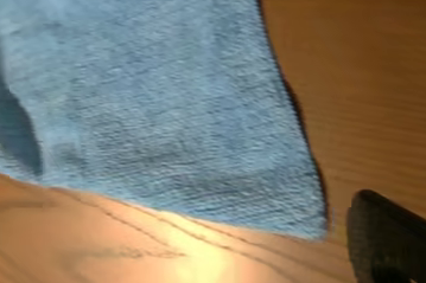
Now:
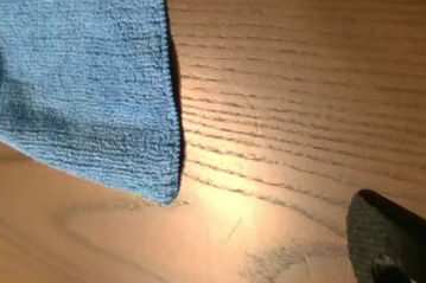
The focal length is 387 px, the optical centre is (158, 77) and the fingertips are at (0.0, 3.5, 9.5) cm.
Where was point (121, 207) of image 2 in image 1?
[126, 255]
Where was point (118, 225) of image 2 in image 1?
[120, 271]
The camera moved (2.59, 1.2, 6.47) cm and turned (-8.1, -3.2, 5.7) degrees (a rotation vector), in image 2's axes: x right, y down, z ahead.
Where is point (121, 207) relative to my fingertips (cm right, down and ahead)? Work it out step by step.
Same point in image 1: (126, 255)
Lens distortion: small
Corrected for the turn = (126, 255) rotated by (8.1, 3.2, -5.7) degrees = (163, 193)
Parallax in x = 163 - 121 = 42 px
Pixels from centre = 163 - 158 = 5 px
Depth = (focal length · move right - pixels from centre · move ahead) / parallax = (387 · 2.59 - 5 · 6.47) / 42 = (1002.33 - 32.35) / 42 = 969.98 / 42 = 23.1 cm
Right of the camera = (x - centre x) · depth / focal length = (121 - 158) · 23.1 / 387 = -2.2 cm
Down from the camera = (y - centre y) · depth / focal length = (207 - 77) · 23.1 / 387 = 7.8 cm
Offset = (right, down, depth) - fingertips = (-2.2, 7.8, 23.1) - (0.0, 3.5, 9.5) = (-2.2, 4.3, 13.6) cm
Between the fingers? no
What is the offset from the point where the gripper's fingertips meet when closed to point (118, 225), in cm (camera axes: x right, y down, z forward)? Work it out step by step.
Same point in image 1: (120, 271)
Lens distortion: small
Corrected for the turn = (120, 271) rotated by (8.1, 3.2, -5.7) degrees = (159, 208)
Parallax in x = 159 - 118 = 41 px
Pixels from centre = 159 - 158 = 1 px
Depth = (focal length · move right - pixels from centre · move ahead) / parallax = (387 · 2.59 - 1 · 6.47) / 41 = (1002.33 - 6.47) / 41 = 995.86 / 41 = 24.3 cm
Right of the camera = (x - centre x) · depth / focal length = (118 - 158) · 24.3 / 387 = -2.5 cm
Down from the camera = (y - centre y) · depth / focal length = (225 - 77) · 24.3 / 387 = 9.3 cm
Offset = (right, down, depth) - fingertips = (-2.5, 9.3, 24.3) - (0.0, 3.5, 9.5) = (-2.5, 5.8, 14.8) cm
Between the fingers? no
